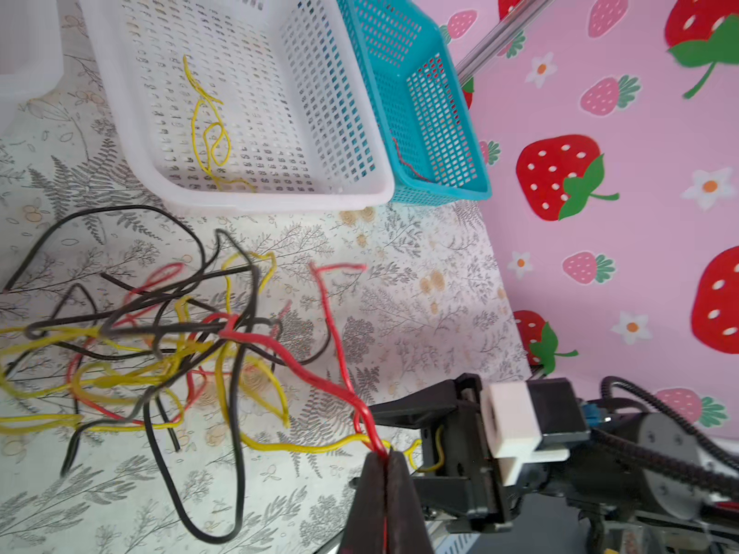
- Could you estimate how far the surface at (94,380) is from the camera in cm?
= 25.5
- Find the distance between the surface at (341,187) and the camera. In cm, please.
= 42.8
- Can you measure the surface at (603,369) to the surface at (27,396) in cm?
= 85.6
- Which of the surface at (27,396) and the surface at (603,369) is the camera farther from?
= surface at (603,369)
